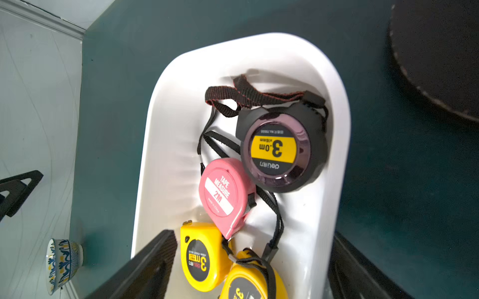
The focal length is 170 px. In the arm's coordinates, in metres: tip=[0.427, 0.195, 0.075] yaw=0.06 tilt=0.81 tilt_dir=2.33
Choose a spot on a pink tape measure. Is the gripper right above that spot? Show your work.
Pink tape measure: at (222, 197)
Where the gripper would land: (288, 217)
Offset right in the picture: about -0.051 m
Offset up in the picture: about 0.015 m
Picture right, in the arm's axes = (cos(yaw), sin(yaw)) = (cos(0.06), sin(0.06)) = (0.998, 0.060)
Picture up, in the arm's axes = (-sin(yaw), cos(yaw)) = (-0.060, 0.998)
Move = offset right * picture right + offset up * picture up = -0.051 * (0.998, 0.060) + 0.015 * (-0.060, 0.998) = (-0.052, 0.012) m
Target = tip + move = (0.427, 0.195) + (-0.052, 0.012) = (0.375, 0.207) m
Distance to move = sqrt((-0.052)^2 + 0.012^2) = 0.053 m
Lined up (within 0.02 m)? 0.053 >= 0.02, so no
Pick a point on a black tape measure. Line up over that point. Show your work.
Black tape measure: at (280, 150)
Where the gripper would land: (288, 217)
Offset right in the picture: about 0.010 m, ignoring height (the point only appears left of the landing spot because of the viewpoint)
Offset up in the picture: about 0.050 m
Picture right, in the arm's axes = (cos(yaw), sin(yaw)) = (cos(0.06), sin(0.06)) = (0.998, 0.060)
Picture up, in the arm's axes = (-sin(yaw), cos(yaw)) = (-0.060, 0.998)
Move = offset right * picture right + offset up * picture up = 0.010 * (0.998, 0.060) + 0.050 * (-0.060, 0.998) = (0.007, 0.051) m
Target = tip + move = (0.427, 0.195) + (0.007, 0.051) = (0.434, 0.246) m
Distance to move = sqrt(0.007^2 + 0.051^2) = 0.051 m
Lined up before moving (within 0.02 m)? 0.051 >= 0.02, so no
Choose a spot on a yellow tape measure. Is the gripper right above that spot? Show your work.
Yellow tape measure: at (202, 256)
Where the gripper would land: (288, 217)
Offset right in the picture: about -0.075 m
Offset up in the picture: about -0.039 m
Picture right, in the arm's axes = (cos(yaw), sin(yaw)) = (cos(0.06), sin(0.06)) = (0.998, 0.060)
Picture up, in the arm's axes = (-sin(yaw), cos(yaw)) = (-0.060, 0.998)
Move = offset right * picture right + offset up * picture up = -0.075 * (0.998, 0.060) + (-0.039) * (-0.060, 0.998) = (-0.073, -0.043) m
Target = tip + move = (0.427, 0.195) + (-0.073, -0.043) = (0.354, 0.152) m
Distance to move = sqrt((-0.073)^2 + (-0.043)^2) = 0.085 m
Lined up (within 0.02 m)? 0.085 >= 0.02, so no
